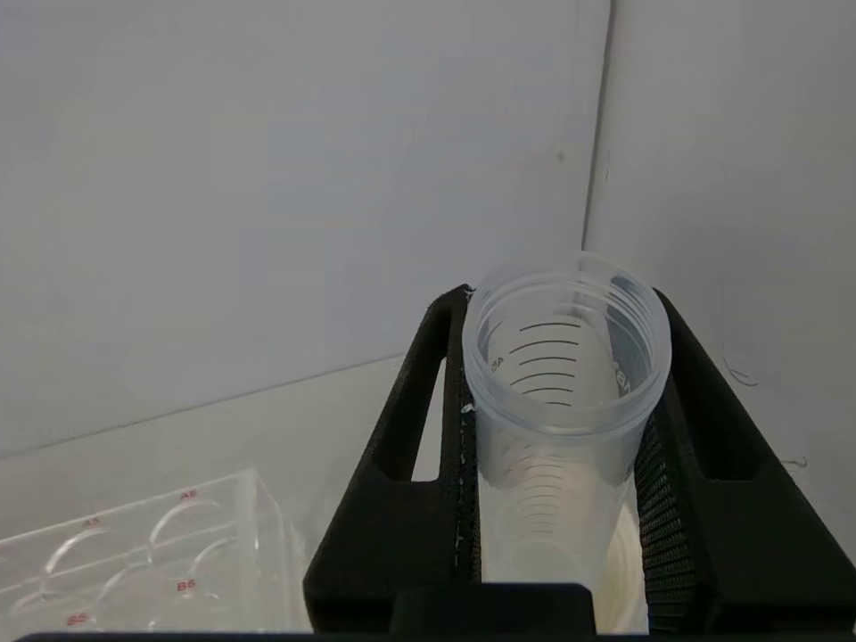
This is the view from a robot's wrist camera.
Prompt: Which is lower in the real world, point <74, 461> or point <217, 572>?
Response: Point <74, 461>

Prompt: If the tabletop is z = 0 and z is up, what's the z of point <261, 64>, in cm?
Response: 19.0 cm

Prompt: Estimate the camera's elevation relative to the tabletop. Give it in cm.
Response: 28.2 cm

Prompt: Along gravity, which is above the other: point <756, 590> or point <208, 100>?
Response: Point <756, 590>

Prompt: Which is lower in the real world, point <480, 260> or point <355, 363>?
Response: Point <355, 363>

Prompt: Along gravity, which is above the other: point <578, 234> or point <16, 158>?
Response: Point <16, 158>

